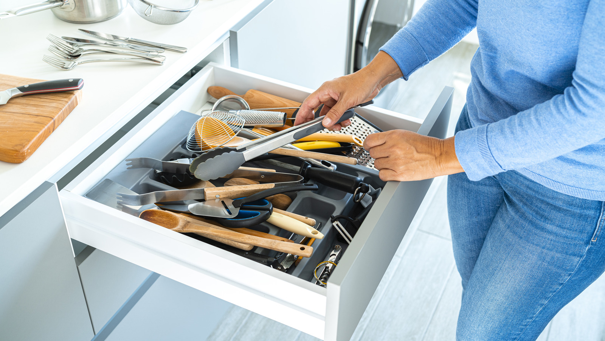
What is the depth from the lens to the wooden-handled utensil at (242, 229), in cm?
80.4
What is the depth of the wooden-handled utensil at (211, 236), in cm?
76.8
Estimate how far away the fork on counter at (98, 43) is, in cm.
97.9
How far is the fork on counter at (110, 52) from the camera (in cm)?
96.2
